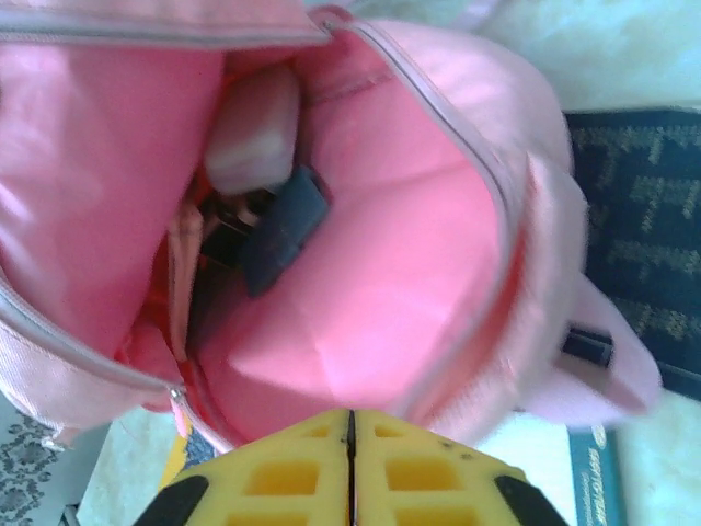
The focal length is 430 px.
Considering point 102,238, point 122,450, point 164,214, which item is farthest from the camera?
point 122,450

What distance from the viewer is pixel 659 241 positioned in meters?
0.207

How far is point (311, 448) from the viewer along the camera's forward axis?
0.072 metres

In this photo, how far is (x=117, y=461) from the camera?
1.774 feet

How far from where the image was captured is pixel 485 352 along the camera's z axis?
163 mm

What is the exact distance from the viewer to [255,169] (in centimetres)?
29.7

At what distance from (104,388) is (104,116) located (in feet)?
0.415

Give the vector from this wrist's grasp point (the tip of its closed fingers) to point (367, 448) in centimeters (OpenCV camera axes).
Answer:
(0.2, -0.5, -2.1)

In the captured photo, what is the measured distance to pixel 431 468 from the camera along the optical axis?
0.071 m

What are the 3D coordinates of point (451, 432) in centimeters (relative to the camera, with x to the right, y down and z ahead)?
(3.9, 6.3, 16.5)

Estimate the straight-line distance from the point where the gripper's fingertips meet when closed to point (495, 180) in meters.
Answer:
0.103

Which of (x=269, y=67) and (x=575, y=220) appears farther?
(x=269, y=67)

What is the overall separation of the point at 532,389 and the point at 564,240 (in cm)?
5.5

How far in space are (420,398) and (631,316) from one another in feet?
0.377

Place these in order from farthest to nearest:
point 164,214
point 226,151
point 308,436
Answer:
point 226,151 > point 164,214 > point 308,436

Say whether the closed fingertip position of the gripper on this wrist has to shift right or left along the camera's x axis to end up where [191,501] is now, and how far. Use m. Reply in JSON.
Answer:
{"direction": "left", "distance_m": 0.022}

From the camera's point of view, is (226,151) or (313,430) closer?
(313,430)

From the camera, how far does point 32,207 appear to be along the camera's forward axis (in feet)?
0.586

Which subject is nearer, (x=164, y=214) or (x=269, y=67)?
(x=164, y=214)

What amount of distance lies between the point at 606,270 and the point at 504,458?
11.1 cm

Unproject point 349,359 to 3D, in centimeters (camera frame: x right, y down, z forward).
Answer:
(0.0, 4.6, 21.6)

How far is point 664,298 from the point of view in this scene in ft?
0.649

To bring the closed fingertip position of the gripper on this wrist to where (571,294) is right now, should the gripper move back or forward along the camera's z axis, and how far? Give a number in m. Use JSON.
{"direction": "forward", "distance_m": 0.060}

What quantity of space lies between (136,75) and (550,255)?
198 mm

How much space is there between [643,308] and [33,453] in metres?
0.724

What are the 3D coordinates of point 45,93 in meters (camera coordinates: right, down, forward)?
(-0.125, -0.071, 0.175)

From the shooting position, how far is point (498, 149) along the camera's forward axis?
0.163 metres
